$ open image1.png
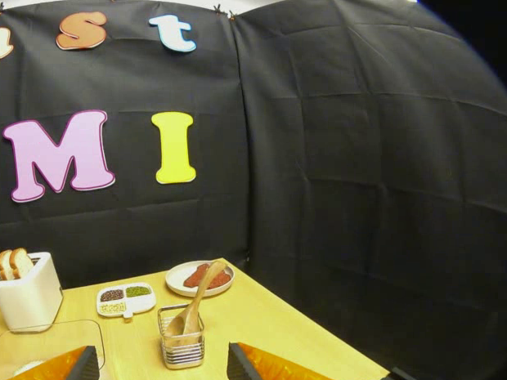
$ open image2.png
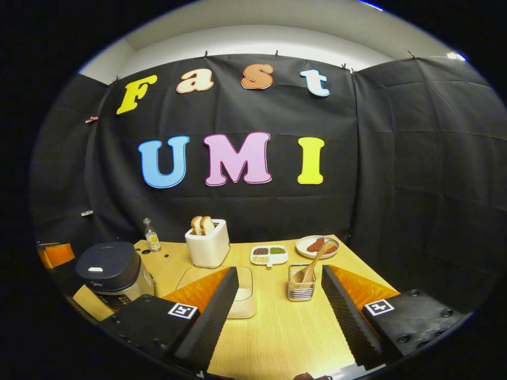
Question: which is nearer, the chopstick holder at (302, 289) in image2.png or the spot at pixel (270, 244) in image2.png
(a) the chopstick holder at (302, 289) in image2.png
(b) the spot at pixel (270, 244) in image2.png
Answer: a

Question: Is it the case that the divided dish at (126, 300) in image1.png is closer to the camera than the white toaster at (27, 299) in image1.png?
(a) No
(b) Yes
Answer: a

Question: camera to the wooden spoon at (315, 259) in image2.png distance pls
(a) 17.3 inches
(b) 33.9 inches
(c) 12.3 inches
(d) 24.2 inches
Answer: a

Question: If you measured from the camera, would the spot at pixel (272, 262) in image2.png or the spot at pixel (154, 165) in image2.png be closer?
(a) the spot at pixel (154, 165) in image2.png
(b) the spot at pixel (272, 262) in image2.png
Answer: b

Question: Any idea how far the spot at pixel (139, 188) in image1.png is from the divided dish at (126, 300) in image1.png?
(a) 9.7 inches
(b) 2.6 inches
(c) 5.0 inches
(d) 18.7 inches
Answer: d

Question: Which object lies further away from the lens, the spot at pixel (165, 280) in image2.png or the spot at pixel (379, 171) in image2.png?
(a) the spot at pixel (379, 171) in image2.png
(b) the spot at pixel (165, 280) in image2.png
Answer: a

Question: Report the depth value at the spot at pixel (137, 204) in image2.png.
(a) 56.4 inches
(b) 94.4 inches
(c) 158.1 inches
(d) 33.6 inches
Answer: d

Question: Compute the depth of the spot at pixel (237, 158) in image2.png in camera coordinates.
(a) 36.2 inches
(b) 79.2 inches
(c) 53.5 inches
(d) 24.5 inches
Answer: a

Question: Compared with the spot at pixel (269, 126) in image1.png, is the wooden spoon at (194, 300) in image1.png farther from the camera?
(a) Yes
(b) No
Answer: b

